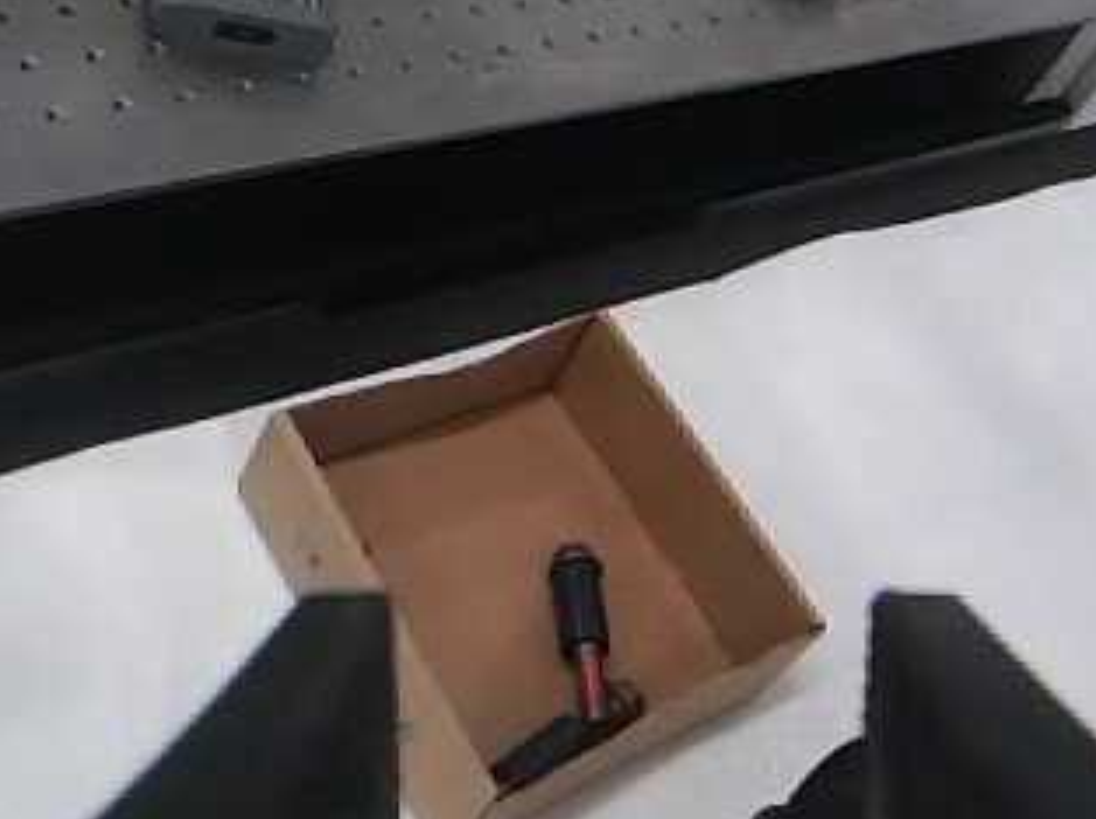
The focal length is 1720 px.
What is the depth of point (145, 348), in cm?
62.8
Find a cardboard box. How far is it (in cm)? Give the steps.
Pixel: (435, 491)
Opposite edges: (432, 375), (638, 757)
Span in the image = √((638 - 432)² + (757 - 375)²) = 434 px
Actual span ≈ 15.1 cm
Distance from the camera = focal length · actual span / span in the image = 1720 · 15.1 / 434 = 59.8 cm
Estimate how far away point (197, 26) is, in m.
0.634
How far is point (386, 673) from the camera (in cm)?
11.2
